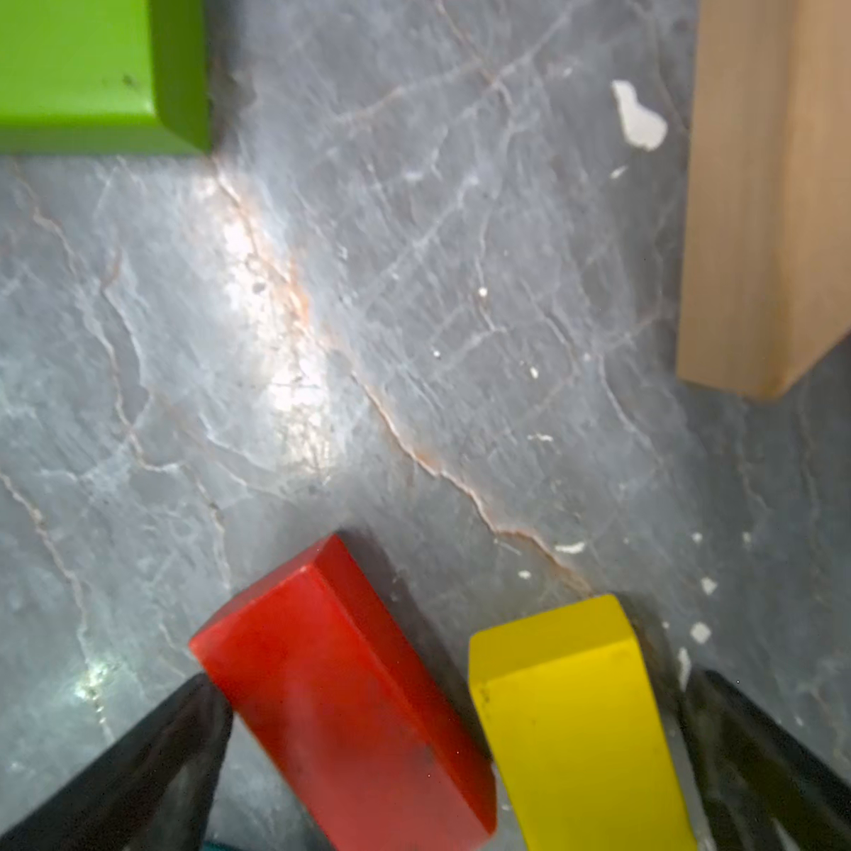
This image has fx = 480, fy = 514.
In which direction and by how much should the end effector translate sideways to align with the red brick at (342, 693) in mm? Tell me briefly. Estimate: 21 millimeters to the left.
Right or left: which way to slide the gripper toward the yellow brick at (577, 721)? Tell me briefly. Easy: right.
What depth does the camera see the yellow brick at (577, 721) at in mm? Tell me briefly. About 82 millimeters from the camera.
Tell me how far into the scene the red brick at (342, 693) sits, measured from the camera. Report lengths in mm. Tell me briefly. It's about 84 millimeters away.
